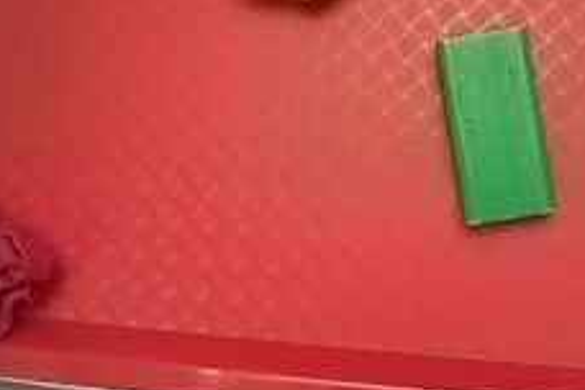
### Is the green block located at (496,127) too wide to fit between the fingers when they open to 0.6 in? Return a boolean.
true

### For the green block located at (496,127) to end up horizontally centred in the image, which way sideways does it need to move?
left

